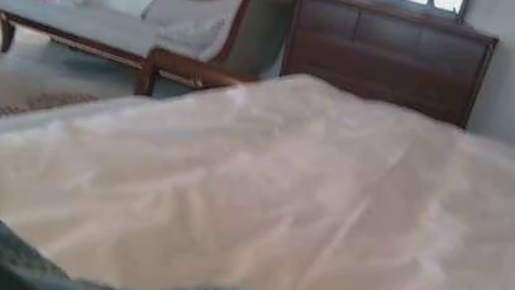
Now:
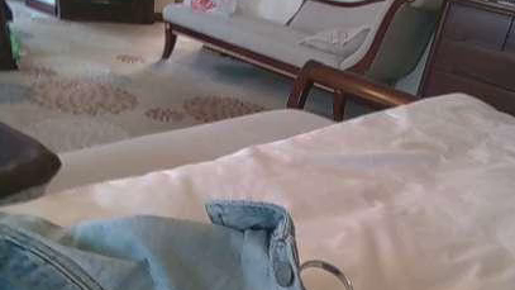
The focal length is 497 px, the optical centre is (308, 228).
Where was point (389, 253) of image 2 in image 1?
[199, 212]
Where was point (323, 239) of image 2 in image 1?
[128, 203]
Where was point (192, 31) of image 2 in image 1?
[32, 21]
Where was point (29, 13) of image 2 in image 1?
out of view
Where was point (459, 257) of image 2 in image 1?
[274, 212]
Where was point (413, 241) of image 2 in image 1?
[227, 200]
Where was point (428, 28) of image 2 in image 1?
[283, 21]
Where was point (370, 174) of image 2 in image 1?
[196, 144]
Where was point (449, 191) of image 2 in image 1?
[277, 158]
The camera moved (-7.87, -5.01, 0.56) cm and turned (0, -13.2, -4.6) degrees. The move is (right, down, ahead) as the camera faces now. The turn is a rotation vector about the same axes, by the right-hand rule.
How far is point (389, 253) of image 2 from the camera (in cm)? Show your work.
Match in image 1: (199, 212)
Lens distortion: small
Without the rotation = (199, 212) rotated by (0, 13.2, 4.6) degrees = (317, 208)
Parallax in x = 317 - 389 = -72 px
Pixels from centre = 317 - 308 = 9 px
Depth = (focal length * move right - pixels from centre * move ahead) / parallax = (497 * (-7.87) - 9 * 0.56) / (-72) = (-3911.39 - 5.04) / (-72) = -3916.43 / (-72) = 54.4 cm
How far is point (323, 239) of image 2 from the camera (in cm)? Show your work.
Match in image 1: (128, 203)
Lens distortion: small
Without the rotation = (128, 203) rotated by (0, 13.2, 4.6) degrees = (252, 195)
Parallax in x = 252 - 323 = -71 px
Pixels from centre = 252 - 308 = -56 px
Depth = (focal length * move right - pixels from centre * move ahead) / parallax = (497 * (-7.87) - (-56) * 0.56) / (-71) = (-3911.39 - (-31.36)) / (-71) = -3880.03 / (-71) = 54.6 cm
